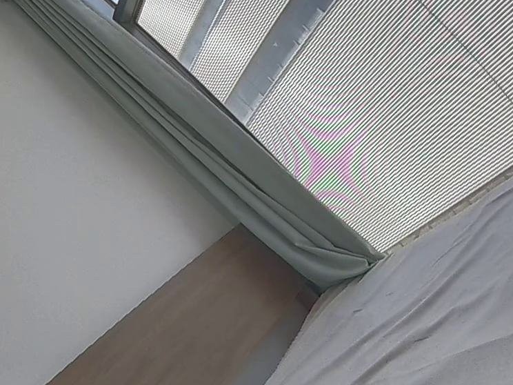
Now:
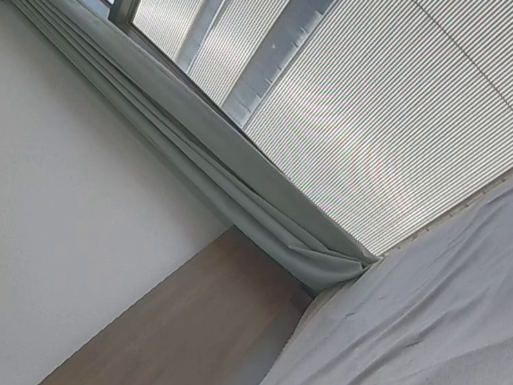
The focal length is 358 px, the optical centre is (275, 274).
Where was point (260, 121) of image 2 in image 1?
[262, 119]
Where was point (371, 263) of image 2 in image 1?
[377, 260]
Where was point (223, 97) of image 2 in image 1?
[225, 95]
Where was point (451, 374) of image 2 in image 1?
[459, 367]
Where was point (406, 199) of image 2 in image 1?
[411, 196]
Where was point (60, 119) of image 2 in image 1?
[64, 118]
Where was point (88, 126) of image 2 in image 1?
[93, 126]
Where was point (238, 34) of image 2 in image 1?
[241, 31]
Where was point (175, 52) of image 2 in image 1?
[178, 50]
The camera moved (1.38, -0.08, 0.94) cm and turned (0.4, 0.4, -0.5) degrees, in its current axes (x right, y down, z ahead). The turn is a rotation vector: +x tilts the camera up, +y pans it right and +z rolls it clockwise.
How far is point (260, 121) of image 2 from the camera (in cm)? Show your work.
Same point in image 1: (262, 119)
Lens distortion: too large to triangulate
Depth ≈ 134.8 cm
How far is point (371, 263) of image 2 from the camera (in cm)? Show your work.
Same point in image 1: (377, 260)
Lens distortion: small
Without the rotation = (377, 260) rotated by (-0.4, -0.4, 0.5) degrees = (374, 263)
Shift in x = 374 − 371 = 3 px, too small to triangulate
Depth ≈ 136.3 cm
